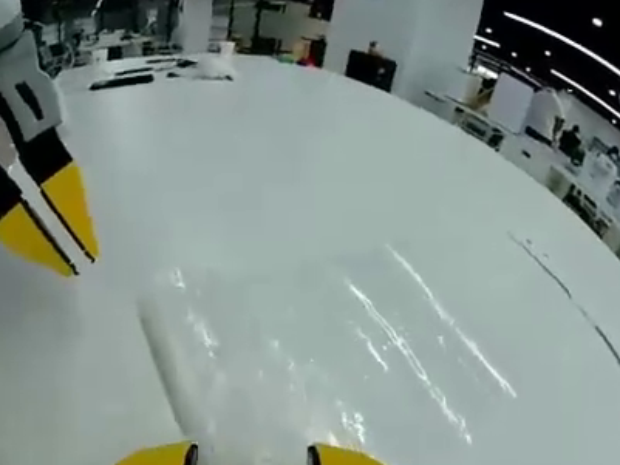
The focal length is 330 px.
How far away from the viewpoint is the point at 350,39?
8.087 ft

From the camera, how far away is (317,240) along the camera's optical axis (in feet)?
0.903

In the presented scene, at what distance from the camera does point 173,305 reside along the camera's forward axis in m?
0.185

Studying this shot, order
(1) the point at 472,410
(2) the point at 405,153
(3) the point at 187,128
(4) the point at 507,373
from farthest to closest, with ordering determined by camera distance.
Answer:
(2) the point at 405,153
(3) the point at 187,128
(4) the point at 507,373
(1) the point at 472,410

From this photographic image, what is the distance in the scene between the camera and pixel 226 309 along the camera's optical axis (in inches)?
7.61

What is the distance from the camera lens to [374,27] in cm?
225.0

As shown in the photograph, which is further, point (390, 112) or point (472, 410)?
point (390, 112)

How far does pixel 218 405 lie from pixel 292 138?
1.304ft

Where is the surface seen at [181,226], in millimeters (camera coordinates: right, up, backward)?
(-102, 7, -248)

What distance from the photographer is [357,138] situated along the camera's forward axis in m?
0.545

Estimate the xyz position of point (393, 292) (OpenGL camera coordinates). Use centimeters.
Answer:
(6.6, -4.5, -24.6)

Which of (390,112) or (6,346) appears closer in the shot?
(6,346)

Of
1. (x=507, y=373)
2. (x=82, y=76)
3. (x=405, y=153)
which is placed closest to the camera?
(x=507, y=373)

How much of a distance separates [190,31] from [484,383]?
539.5 centimetres

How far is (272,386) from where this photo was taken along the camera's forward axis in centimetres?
15.9

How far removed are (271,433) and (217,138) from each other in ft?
1.218

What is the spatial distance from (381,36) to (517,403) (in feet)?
8.862

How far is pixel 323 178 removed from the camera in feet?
1.232

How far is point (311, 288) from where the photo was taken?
0.747ft

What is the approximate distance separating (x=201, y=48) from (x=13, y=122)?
5.283 m

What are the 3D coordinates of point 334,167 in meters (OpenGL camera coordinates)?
(0.033, 0.083, -0.411)

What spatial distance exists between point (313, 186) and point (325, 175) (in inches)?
1.56

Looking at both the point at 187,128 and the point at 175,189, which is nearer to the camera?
the point at 175,189
